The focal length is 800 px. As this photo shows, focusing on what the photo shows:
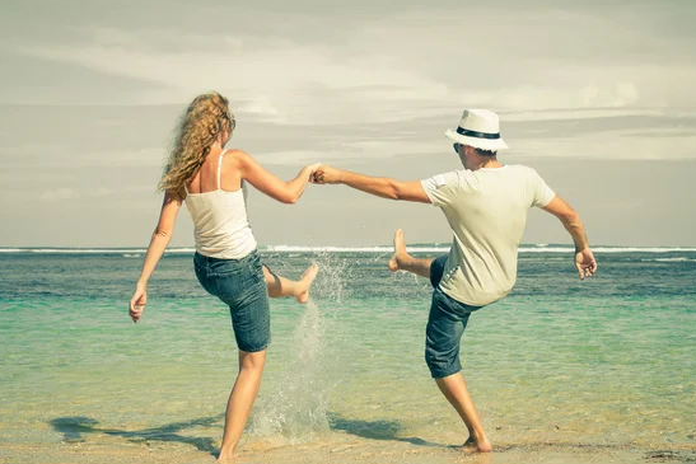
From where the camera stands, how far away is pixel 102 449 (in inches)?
225

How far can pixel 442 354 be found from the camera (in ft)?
17.1

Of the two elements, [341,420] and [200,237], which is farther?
[341,420]

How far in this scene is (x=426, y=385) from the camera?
8.08 meters

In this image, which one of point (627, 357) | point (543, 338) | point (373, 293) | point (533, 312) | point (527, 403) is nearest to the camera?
point (527, 403)

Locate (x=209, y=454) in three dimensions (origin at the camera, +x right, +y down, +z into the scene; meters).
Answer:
(-0.94, 1.52, 5.46)

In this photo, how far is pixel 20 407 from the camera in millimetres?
7239

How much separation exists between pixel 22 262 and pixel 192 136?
5415cm

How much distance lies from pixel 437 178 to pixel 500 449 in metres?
1.98

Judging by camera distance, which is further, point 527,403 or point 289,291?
point 527,403

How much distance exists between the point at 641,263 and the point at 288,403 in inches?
1714

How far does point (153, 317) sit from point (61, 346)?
167 inches

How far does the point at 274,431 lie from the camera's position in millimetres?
6234

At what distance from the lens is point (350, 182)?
515cm

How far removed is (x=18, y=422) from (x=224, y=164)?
334cm

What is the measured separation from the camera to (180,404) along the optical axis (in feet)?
24.3

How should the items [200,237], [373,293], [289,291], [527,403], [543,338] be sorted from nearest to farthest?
[200,237] → [289,291] → [527,403] → [543,338] → [373,293]

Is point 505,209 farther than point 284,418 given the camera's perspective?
No

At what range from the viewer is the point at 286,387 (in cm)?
705

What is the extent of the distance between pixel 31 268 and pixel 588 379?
39694 millimetres

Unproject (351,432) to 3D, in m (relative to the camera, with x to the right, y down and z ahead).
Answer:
(0.03, 1.57, 6.26)

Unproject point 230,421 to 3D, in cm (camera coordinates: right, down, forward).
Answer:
(-76, 122, 518)

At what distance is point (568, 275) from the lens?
32002 mm
